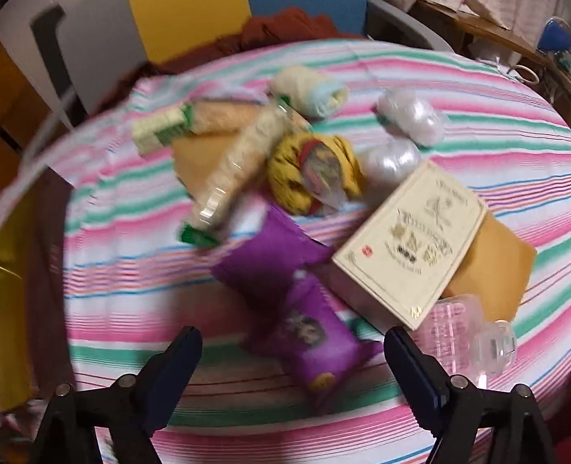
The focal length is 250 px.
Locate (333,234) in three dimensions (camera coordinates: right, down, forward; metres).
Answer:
(0.033, 0.001, 0.176)

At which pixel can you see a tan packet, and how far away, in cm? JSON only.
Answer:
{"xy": [499, 265], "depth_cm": 11.4}

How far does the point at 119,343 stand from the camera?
0.154 metres

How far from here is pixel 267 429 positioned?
0.121 meters

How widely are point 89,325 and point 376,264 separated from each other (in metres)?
0.229

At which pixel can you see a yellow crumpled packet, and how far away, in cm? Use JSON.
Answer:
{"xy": [314, 170], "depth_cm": 14.8}

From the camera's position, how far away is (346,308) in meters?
0.150

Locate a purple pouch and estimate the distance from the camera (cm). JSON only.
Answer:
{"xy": [294, 298], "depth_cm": 13.9}

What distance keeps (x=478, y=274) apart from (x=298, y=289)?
109mm

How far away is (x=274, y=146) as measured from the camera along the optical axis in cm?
14.9

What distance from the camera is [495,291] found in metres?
0.110

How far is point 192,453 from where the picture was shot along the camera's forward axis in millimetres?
114

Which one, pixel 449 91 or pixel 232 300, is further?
pixel 449 91

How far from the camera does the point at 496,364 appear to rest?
0.080m

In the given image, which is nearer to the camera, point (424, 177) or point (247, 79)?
point (424, 177)

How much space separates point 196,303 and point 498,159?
1.032 ft

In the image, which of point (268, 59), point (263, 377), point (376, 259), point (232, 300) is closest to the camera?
point (376, 259)

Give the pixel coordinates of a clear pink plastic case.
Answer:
(462,331)

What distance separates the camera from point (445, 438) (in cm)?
3.8

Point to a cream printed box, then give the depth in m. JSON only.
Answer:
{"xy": [413, 236], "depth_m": 0.116}

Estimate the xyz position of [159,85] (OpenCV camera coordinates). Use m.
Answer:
(-0.189, -0.226, 0.304)

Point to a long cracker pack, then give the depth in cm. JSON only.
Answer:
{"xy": [244, 162], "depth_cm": 14.2}

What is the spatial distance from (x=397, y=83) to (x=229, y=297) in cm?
29.8
